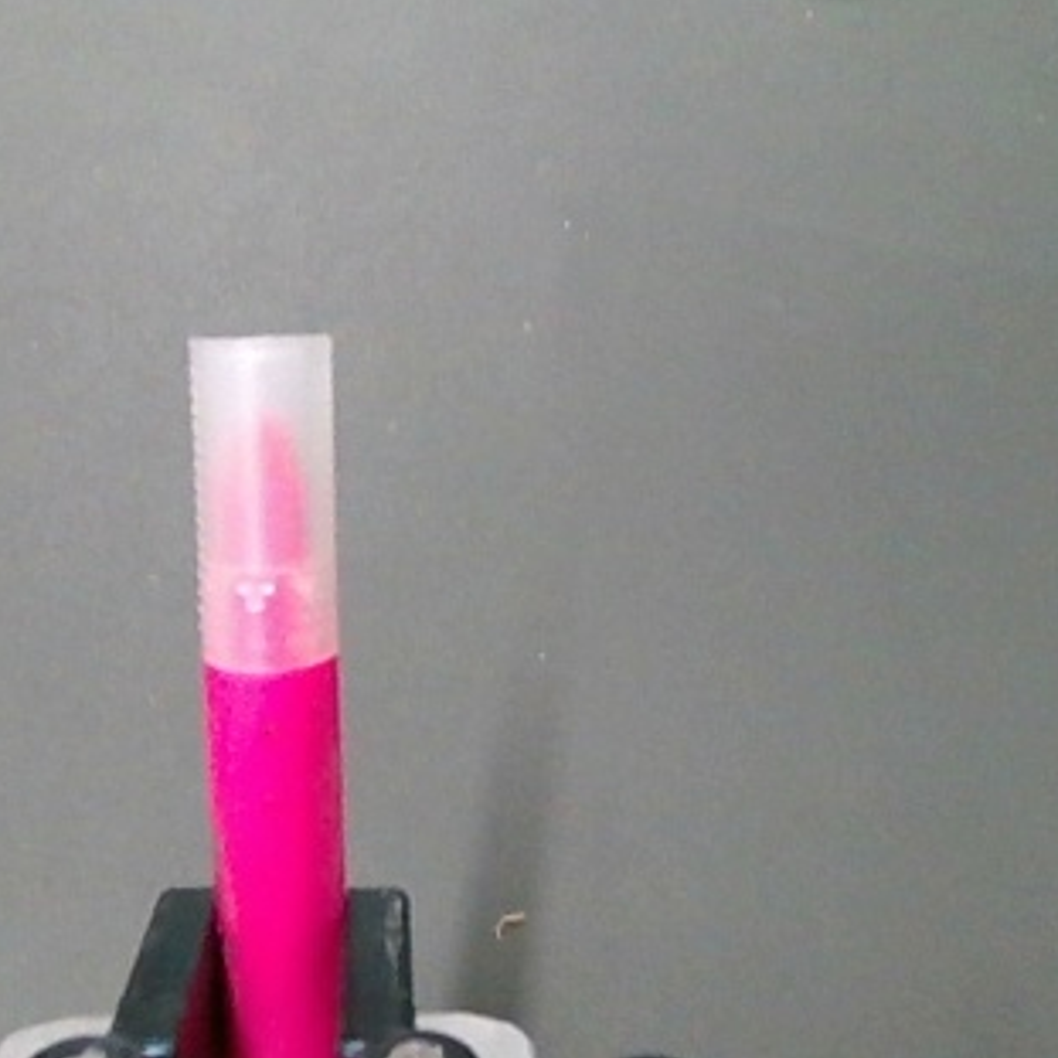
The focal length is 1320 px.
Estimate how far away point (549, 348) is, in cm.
40.6
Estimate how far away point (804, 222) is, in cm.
45.1
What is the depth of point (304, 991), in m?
0.146
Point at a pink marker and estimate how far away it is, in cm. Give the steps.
Pixel: (267, 828)
Endpoints: (215, 837), (344, 833)
Size in the image = √((344 - 215)² + (837 - 833)²) = 129 px
Physical size ≈ 1.4 cm
Distance = focal length · physical size / size in the image = 1320 · 1.4 / 129 = 14.3 cm
